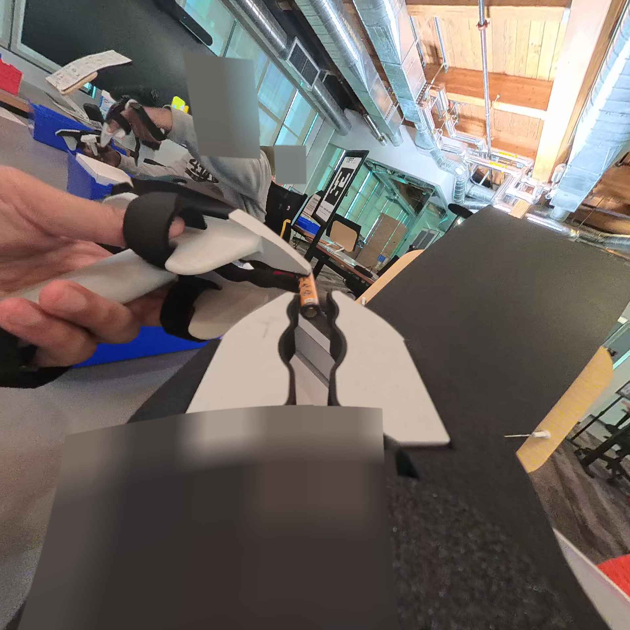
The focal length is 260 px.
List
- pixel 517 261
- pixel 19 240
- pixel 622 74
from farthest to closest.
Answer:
pixel 622 74
pixel 517 261
pixel 19 240

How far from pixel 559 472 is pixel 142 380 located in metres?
3.762

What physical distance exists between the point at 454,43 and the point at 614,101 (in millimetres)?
2329

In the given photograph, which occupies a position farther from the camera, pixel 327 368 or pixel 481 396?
pixel 327 368

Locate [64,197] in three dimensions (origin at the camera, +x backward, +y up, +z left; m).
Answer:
(-0.123, 0.055, 0.117)

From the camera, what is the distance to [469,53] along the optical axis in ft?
10.766

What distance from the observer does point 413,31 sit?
3.045m

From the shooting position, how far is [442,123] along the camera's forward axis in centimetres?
428.9

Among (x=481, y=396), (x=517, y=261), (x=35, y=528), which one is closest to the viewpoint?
(x=35, y=528)

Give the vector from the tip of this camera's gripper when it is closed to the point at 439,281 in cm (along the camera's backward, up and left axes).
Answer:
(-32.6, 5.0, -22.1)

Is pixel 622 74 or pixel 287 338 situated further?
pixel 622 74

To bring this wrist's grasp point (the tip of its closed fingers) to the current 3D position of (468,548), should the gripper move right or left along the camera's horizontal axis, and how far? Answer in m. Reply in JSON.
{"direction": "right", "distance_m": 0.026}

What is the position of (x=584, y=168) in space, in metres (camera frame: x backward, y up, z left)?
(-2.684, 1.491, -2.737)

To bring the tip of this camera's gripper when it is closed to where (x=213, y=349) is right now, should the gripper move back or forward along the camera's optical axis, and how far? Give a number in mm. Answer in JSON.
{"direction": "back", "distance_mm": 54}

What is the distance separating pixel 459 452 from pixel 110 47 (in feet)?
13.139

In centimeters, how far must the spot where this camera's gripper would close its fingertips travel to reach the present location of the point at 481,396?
34.4

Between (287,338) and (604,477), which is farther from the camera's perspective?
(604,477)

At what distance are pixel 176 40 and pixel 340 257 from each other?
9.215ft

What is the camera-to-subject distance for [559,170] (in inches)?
134.76

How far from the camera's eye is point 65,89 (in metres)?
1.458

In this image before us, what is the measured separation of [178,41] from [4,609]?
13.648 ft

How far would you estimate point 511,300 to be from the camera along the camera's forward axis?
1.411 feet

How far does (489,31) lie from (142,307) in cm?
456.7

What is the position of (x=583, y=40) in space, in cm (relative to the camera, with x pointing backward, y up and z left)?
(-191.9, 199.5, -195.0)

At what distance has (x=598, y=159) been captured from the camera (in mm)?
2472

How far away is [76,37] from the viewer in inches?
91.53

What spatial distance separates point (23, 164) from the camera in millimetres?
735
